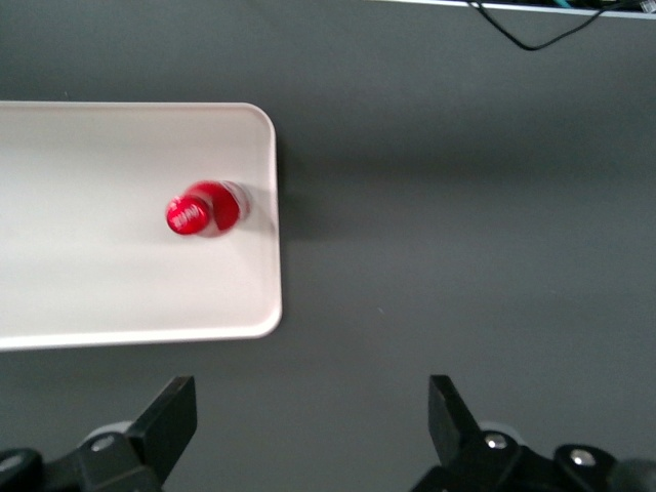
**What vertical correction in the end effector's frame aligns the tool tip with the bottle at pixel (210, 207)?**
up by 6.4 centimetres

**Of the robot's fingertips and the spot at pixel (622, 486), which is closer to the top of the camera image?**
the robot's fingertips

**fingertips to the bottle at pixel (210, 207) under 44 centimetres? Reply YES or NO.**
YES

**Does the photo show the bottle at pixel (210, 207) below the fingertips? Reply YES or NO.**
NO

